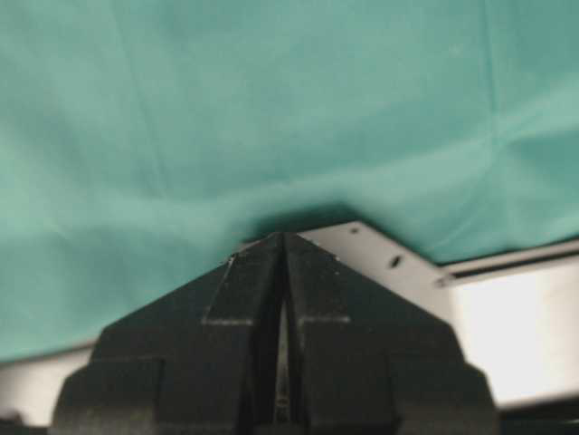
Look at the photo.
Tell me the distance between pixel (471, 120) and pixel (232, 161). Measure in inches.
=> about 6.7 in
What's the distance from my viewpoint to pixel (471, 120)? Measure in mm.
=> about 414 mm
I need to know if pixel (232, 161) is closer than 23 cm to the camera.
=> nope
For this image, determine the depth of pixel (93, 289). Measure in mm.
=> about 456 mm
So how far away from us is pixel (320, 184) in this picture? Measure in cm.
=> about 42.7 cm
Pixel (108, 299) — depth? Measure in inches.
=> about 18.1 in
